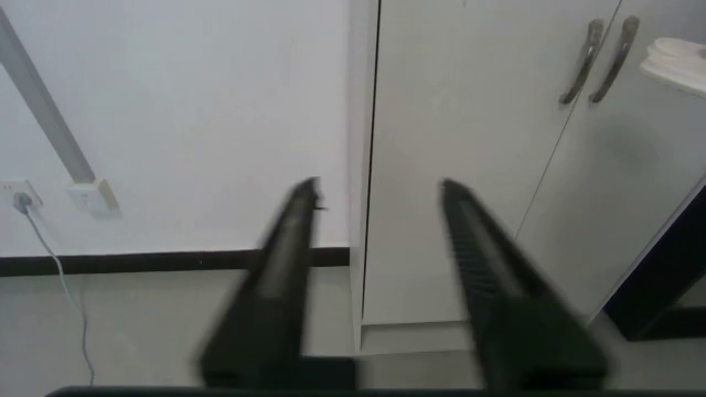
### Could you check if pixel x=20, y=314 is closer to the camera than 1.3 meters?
Yes

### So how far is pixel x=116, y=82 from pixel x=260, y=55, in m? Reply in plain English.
0.251 meters or so.

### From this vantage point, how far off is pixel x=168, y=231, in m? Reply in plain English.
0.824 meters.

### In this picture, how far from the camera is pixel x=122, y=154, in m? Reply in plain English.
It's roughly 0.694 meters from the lens.

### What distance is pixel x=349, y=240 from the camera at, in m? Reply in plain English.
I'd say 0.881 meters.

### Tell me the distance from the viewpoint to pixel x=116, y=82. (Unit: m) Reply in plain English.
Roughly 0.609 meters.

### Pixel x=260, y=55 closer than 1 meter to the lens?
Yes

